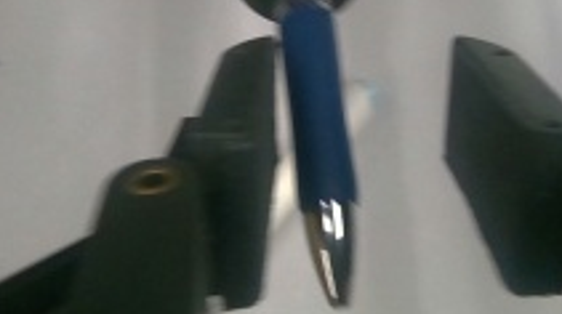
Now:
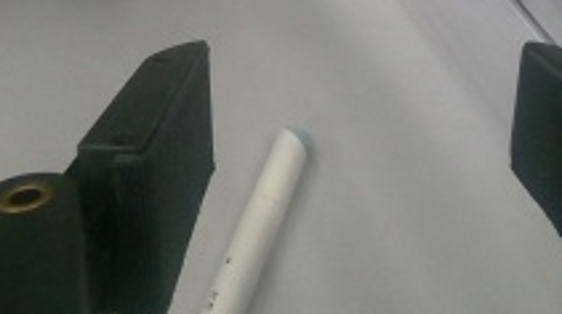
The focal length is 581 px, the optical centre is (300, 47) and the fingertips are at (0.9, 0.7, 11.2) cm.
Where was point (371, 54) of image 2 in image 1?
[482, 15]
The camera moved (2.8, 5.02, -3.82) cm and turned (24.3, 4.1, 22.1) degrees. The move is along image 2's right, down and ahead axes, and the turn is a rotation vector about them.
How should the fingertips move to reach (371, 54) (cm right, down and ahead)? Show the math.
Same point in image 1: (482, 15)
Lens distortion: small
With the camera's turn undone = (482, 15) rotated by (-24.3, -4.1, -22.1) degrees = (467, 201)
Disparity in y = 201 - 54 = 147 px
Pixels from centre = 201 - 47 = 154 px
Depth = (focal length * move down - pixels from centre * move ahead) / disparity = (581 * 5.02 - 154 * (-3.82)) / 147 = (2916.62 - (-588.28)) / 147 = 3504.9 / 147 = 23.8 cm
Right of the camera = (x - centre x) * depth / focal length = (371 - 300) * 23.8 / 581 = 2.9 cm
Down from the camera = (y - centre y) * depth / focal length = (54 - 47) * 23.8 / 581 = 0.3 cm
Offset = (right, down, depth) - fingertips = (2.9, 0.3, 23.8) - (0.9, 0.7, 11.2) = (2.0, -0.4, 12.6) cm
Between the fingers? no
